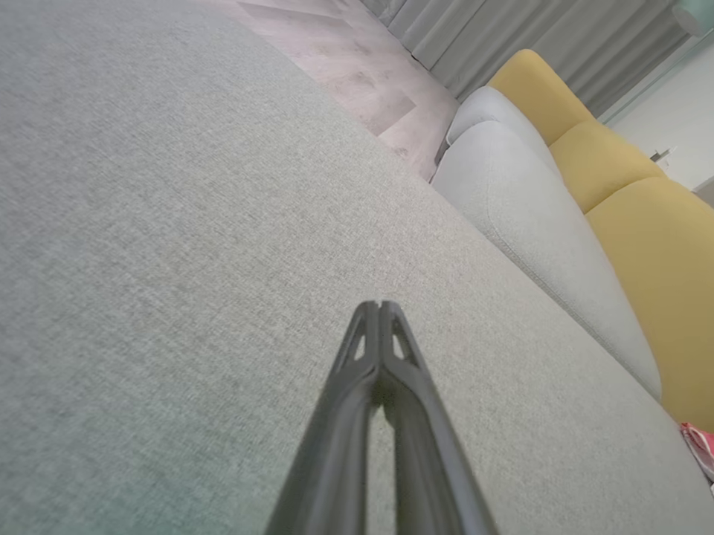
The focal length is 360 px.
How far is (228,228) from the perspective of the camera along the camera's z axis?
17.9 cm

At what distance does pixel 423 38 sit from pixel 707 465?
3.555 m

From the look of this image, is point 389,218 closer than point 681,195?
Yes

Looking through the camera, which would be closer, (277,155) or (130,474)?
(130,474)

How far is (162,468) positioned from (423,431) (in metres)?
0.093

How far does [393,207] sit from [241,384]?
194 mm

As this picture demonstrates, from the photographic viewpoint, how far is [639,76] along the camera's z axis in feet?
9.384

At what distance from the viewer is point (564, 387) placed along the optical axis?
0.920 ft

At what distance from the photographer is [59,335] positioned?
4.57 inches

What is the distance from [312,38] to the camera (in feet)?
5.591

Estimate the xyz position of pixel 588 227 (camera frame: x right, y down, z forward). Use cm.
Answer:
(72.9, -12.8, 110.7)

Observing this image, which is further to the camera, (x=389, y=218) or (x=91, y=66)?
(x=389, y=218)

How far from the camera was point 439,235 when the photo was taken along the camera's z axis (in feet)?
1.033

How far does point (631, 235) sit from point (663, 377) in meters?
0.615

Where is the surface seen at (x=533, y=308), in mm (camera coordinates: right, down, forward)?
(174, 41, 348)

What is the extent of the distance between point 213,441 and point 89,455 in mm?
35

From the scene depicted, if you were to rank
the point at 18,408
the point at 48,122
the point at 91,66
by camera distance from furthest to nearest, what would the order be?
the point at 91,66, the point at 48,122, the point at 18,408

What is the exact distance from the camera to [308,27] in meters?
1.771

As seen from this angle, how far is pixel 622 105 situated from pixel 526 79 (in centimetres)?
107.8

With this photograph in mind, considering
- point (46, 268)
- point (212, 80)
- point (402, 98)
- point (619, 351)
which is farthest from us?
point (402, 98)

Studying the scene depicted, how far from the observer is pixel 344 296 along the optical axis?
196mm

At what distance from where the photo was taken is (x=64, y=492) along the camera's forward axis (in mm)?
97

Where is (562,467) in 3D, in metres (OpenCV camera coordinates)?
(0.131, 0.127, 0.217)
